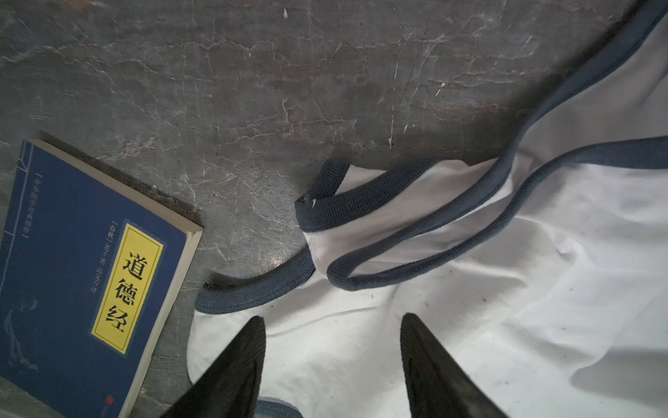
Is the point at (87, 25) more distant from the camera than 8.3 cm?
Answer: Yes.
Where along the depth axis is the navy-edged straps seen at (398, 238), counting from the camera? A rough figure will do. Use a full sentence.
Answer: From the viewpoint of this photo, the navy-edged straps seen at (398, 238) are 14 cm away.
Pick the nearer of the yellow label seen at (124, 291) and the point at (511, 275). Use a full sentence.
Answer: Measured from the camera, the closer of the yellow label seen at (124, 291) and the point at (511, 275) is the point at (511, 275).
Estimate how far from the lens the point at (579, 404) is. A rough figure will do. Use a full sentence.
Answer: Judging by eye, the point at (579, 404) is 18 cm from the camera.
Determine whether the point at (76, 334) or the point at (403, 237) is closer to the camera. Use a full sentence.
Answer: Looking at the point at (76, 334) and the point at (403, 237), the camera sits closer to the point at (403, 237).
